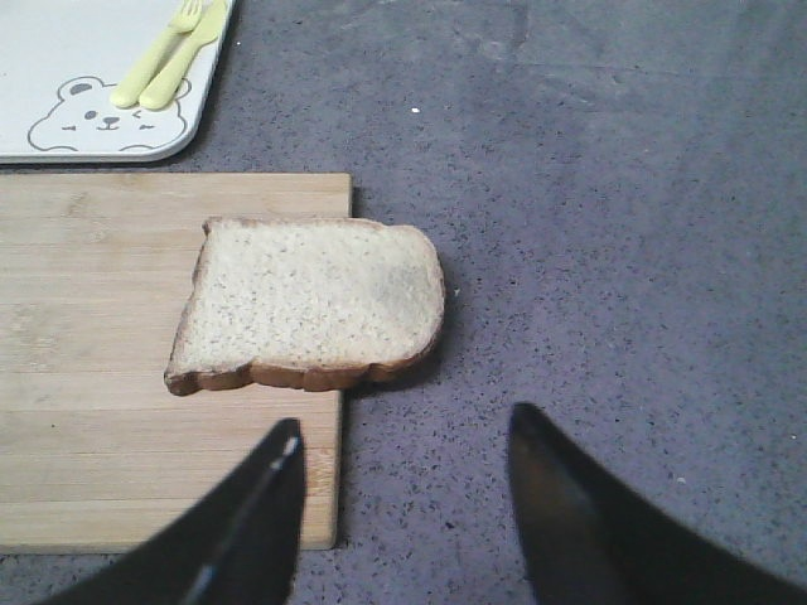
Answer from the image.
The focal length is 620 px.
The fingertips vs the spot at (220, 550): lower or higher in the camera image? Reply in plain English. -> In the camera image, the fingertips appear higher than the spot at (220, 550).
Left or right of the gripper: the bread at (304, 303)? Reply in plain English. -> Relative to my fingers, the bread at (304, 303) is on my left.
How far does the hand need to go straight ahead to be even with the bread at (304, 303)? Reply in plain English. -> The fingertips would draw even with the bread at (304, 303) after a forward move of 20.7 cm.
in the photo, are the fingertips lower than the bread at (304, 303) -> Yes.
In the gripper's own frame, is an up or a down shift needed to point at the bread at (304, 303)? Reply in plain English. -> To aim directly at the bread at (304, 303), the end effector must shift, in its own frame, down.
